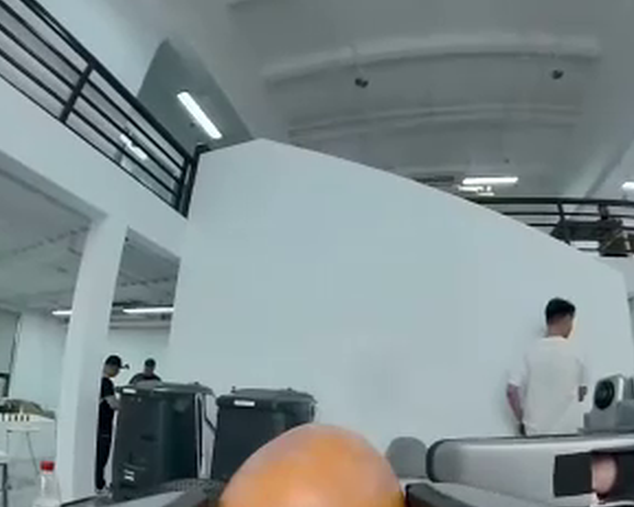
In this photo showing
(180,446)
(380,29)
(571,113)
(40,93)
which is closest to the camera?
(180,446)

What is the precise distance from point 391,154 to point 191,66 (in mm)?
4265

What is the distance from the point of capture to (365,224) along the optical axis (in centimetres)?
277.3

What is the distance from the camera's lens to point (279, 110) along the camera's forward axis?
5.94 m

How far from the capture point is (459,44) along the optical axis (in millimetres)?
4448

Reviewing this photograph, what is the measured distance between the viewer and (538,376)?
2.00 metres

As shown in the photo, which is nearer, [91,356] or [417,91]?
[91,356]

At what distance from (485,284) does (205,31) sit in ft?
13.84

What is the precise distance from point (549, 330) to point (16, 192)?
4.37m

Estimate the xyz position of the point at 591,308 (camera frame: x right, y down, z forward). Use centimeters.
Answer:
(206.3, 31.0, 208.2)

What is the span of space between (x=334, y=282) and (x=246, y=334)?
850 mm

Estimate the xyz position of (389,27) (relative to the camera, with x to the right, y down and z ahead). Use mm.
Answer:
(996, -3187, 4364)

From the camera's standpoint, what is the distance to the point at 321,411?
2.25 meters

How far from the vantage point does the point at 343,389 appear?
7.478 feet

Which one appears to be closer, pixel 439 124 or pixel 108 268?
pixel 108 268

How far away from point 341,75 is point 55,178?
4.54 m

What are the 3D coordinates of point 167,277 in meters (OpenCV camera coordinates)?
(-2.068, 0.280, 4.371)

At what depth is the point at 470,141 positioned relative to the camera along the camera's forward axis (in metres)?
6.29

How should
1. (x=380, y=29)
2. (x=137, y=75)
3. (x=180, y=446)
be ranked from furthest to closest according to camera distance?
(x=380, y=29) > (x=137, y=75) > (x=180, y=446)

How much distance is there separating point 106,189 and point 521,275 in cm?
321.8

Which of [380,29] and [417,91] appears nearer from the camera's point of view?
[380,29]

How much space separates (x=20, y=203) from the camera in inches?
95.40

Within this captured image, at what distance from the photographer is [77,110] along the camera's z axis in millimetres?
2259
